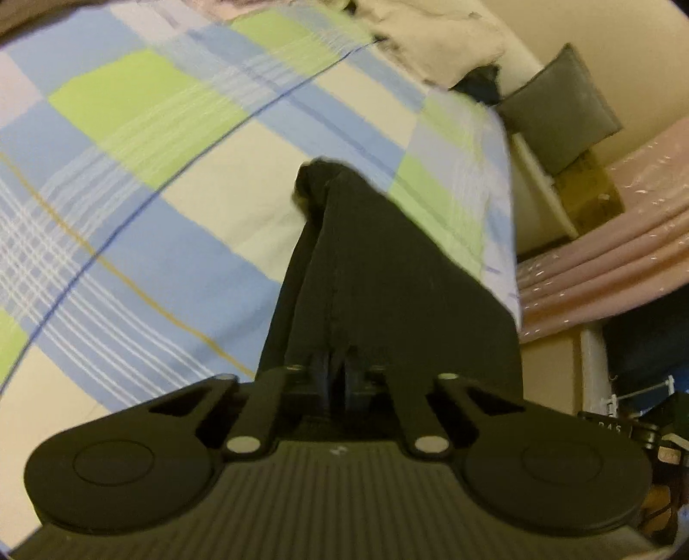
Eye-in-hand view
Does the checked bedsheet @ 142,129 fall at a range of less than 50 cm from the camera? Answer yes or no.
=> Yes
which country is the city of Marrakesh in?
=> Marrakesh is in Morocco.
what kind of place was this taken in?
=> It looks like a bedroom, with the camera over a bed.
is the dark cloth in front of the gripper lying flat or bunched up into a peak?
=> It's bunched up into a peak near the top.
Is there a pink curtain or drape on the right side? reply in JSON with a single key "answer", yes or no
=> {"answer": "yes"}
